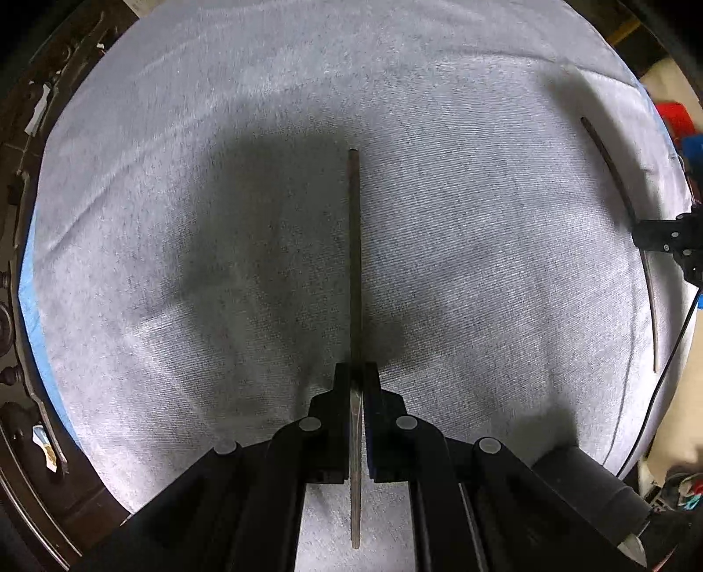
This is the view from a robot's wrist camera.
depth of point x=422, y=97
Reply in plain English. Answer: Point x=422, y=97 is at a depth of 10.8cm.
Find the depth of point x=310, y=213. Reply in plain English. Answer: From where the picture was taken, point x=310, y=213 is about 11.4cm away.
Measure point x=364, y=511 to the utensil near x=354, y=264, straight line. Reply in plain English. Answer: From point x=364, y=511 to the utensil near x=354, y=264 it is 14.3cm.
Give an estimate of the distance between point x=422, y=97 and point x=323, y=179. Reply in plain English. Answer: The distance separating point x=422, y=97 and point x=323, y=179 is roughly 7.2cm.
what's the real distance point x=425, y=317 to point x=238, y=207
Reply in plain English. Answer: The estimated distance from point x=238, y=207 to point x=425, y=317 is 10.1cm.
Give an estimate of the distance between point x=310, y=213 and point x=433, y=290. Reply in plain English. Answer: A string stretched from point x=310, y=213 to point x=433, y=290 would measure 6.4cm.
Camera distance of point x=238, y=207? Reply in plain English. Answer: The camera is separated from point x=238, y=207 by 11.4cm.
